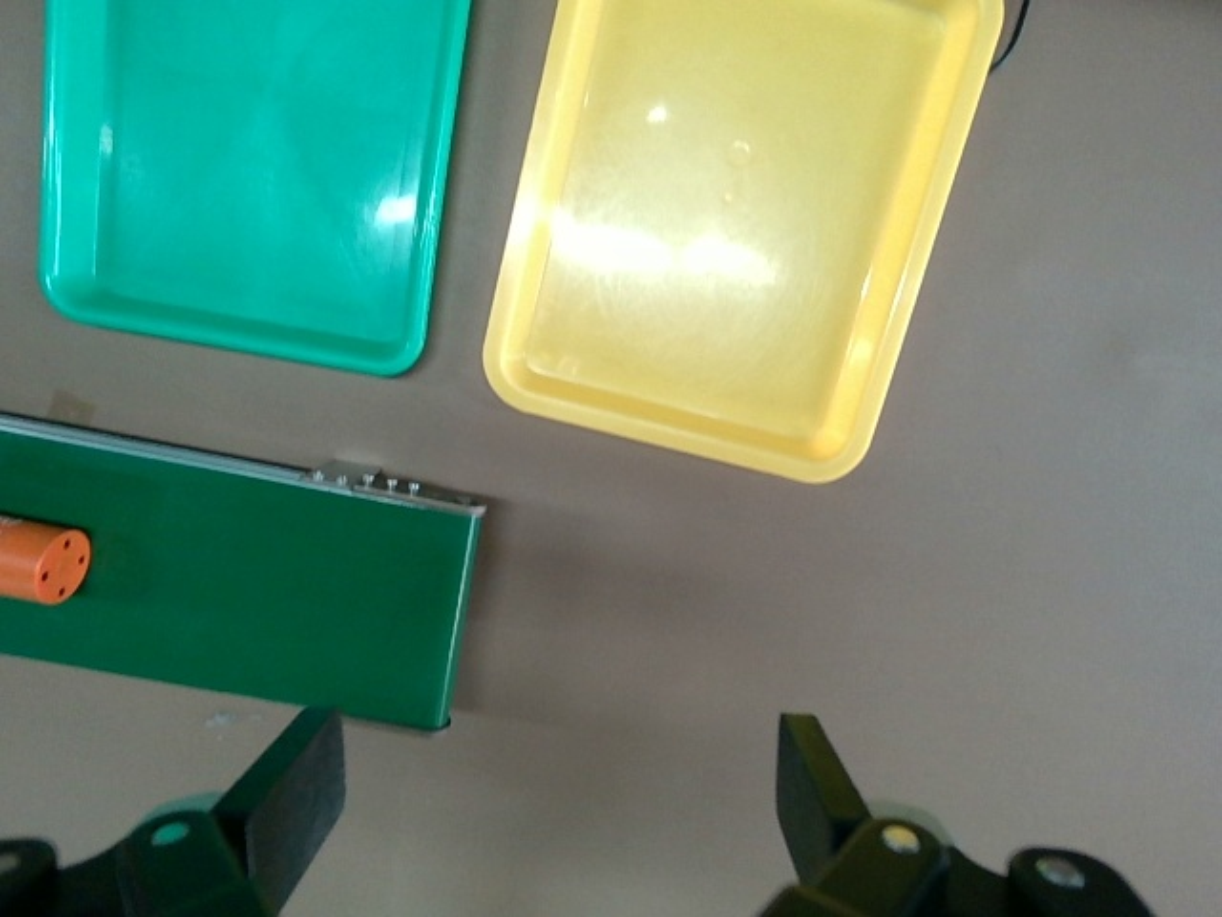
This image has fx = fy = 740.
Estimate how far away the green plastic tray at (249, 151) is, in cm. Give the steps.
True span ≈ 25.2 cm
Edge pixels: (45, 176), (442, 187)
Apparent span = sqrt((442 - 45)^2 + (187 - 176)^2) = 397 px
Depth = focal length * true span / apparent span = 740 * 25.2 / 397 = 47.0 cm
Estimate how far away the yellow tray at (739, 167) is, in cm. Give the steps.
True span ≈ 26.3 cm
Edge pixels: (527, 151), (931, 247)
Apparent span = sqrt((931 - 527)^2 + (247 - 151)^2) = 415 px
Depth = focal length * true span / apparent span = 740 * 26.3 / 415 = 46.9 cm
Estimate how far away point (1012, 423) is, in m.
0.52
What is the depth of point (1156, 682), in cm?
55.8
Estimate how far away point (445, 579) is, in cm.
47.0
